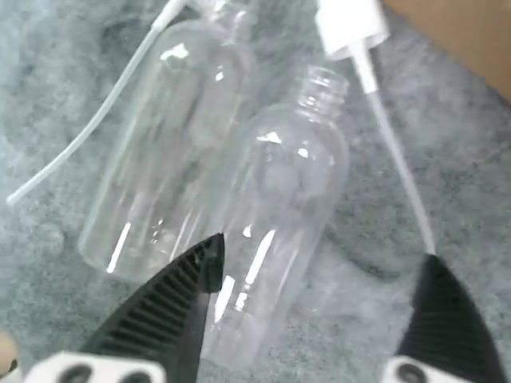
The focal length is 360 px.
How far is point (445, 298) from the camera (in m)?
0.099
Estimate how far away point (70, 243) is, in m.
0.174
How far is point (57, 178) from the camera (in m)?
0.172
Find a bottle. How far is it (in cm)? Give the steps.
Location: (190, 89)
Endpoints: (128, 119), (219, 153)
Apparent size = sqrt((219 - 128)**2 + (153 - 119)**2) = 97 px
True size ~ 4.4 cm
Distance = focal length * true size / apparent size = 360 * 4.4 / 97 = 16.3 cm
